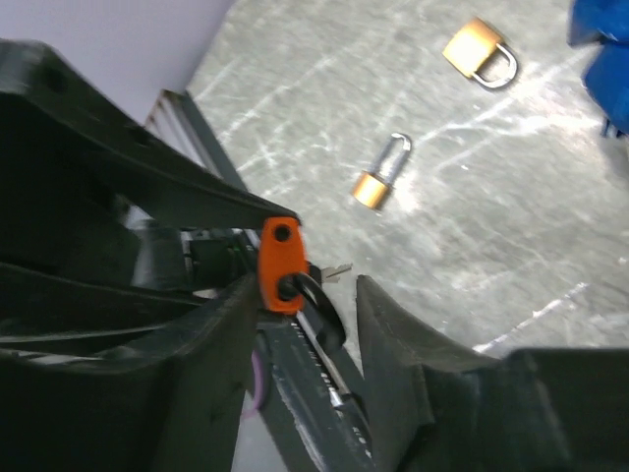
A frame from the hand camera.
The image puts the surface at x=367, y=164 at a depth of 382mm.
A string stretched from the surface at x=474, y=250 to the surface at x=271, y=57 would measure 325mm.
Seen from the camera, the surface at x=355, y=94 lies at a depth of 390mm.
From the lens, the surface at x=383, y=132 is about 370mm away.
When the surface at x=458, y=181 and the surface at x=220, y=150 are compared by camera distance, the farther is the surface at x=220, y=150.
The camera is separated from the surface at x=474, y=250 by 320mm.
The distance from the surface at x=458, y=181 to the surface at x=383, y=132 is 88mm.
